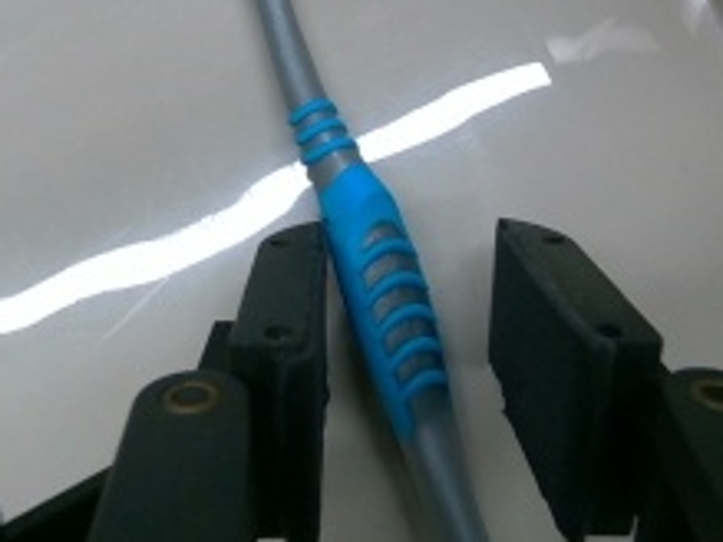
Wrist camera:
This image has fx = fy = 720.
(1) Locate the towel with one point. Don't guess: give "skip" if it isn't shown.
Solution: skip
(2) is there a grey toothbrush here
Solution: Yes
